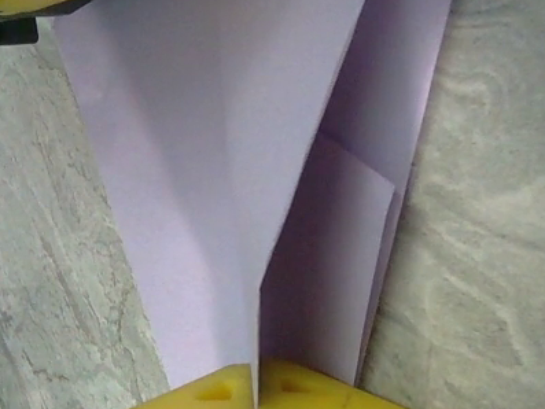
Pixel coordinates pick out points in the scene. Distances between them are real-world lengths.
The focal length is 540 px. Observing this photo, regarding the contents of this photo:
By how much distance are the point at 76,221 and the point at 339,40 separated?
0.362 ft

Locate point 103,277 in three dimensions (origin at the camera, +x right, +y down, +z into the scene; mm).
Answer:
(-48, 21, 150)

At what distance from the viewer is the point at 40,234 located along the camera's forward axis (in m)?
0.184

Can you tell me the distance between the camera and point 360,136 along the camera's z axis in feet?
0.257

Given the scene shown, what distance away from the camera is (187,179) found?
113mm

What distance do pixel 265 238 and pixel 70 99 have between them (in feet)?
0.290

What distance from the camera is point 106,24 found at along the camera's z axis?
0.123m

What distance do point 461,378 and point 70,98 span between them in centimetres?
12.7

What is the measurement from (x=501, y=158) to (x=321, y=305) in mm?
37

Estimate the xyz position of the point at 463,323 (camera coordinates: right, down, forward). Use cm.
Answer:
(2.5, 1.5, 7.1)

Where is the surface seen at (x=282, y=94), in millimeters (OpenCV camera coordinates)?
(2, -18, 88)

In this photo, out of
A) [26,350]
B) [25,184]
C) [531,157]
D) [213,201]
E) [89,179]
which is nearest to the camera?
[531,157]

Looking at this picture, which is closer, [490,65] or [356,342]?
[490,65]

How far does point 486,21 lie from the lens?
2.49 inches

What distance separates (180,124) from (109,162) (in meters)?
0.033

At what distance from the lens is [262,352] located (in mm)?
99

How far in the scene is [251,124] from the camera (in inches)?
3.71

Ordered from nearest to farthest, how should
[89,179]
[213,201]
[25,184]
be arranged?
[213,201] < [89,179] < [25,184]

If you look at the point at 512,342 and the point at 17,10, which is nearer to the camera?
the point at 512,342

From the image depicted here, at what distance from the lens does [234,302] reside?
0.353 feet

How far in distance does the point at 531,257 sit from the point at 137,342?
10.4cm

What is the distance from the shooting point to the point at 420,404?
0.078 m

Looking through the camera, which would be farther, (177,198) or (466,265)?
(177,198)
